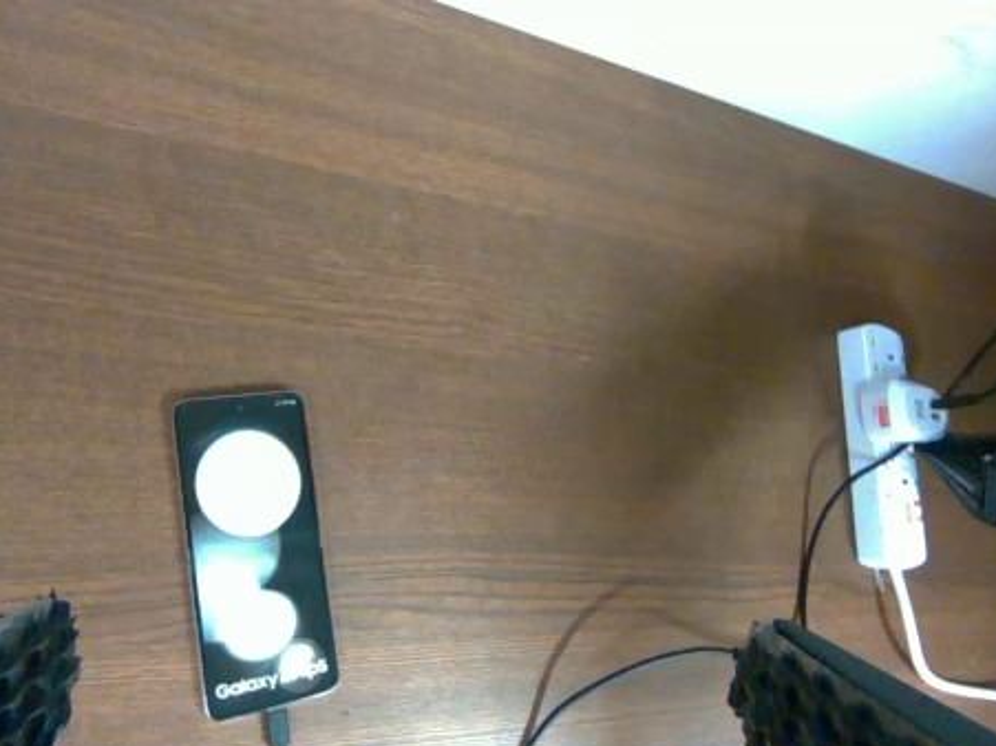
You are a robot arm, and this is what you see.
How far are the pincers' tips from the phone at x=239, y=431? Roughly is fine.
I estimate 0.31 meters.
